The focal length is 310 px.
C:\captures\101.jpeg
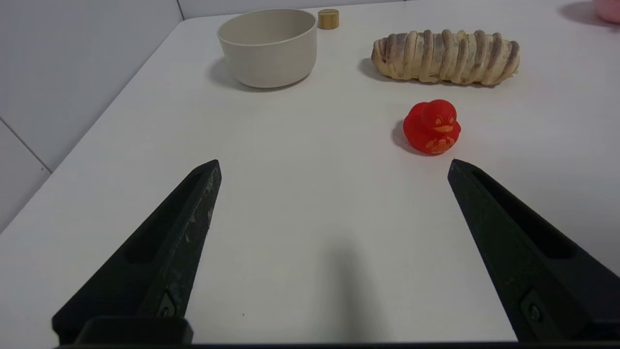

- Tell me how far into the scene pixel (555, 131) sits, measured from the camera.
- About 0.269 meters.
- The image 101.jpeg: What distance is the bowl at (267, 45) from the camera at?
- Depth: 0.308 meters.
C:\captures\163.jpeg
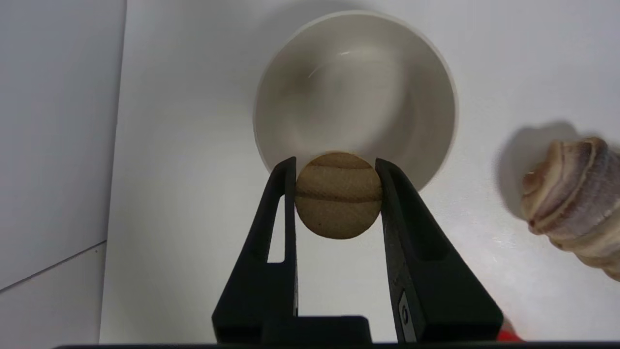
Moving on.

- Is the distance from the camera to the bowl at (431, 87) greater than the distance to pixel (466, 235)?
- no
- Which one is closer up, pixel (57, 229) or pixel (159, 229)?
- Going with pixel (57, 229).
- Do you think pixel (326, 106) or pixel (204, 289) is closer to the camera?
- It's pixel (326, 106).
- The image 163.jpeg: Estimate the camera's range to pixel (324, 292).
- It's about 0.262 meters away.
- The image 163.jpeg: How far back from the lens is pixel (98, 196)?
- Depth: 0.273 meters.
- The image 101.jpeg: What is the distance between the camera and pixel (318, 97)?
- It's 0.340 meters away.
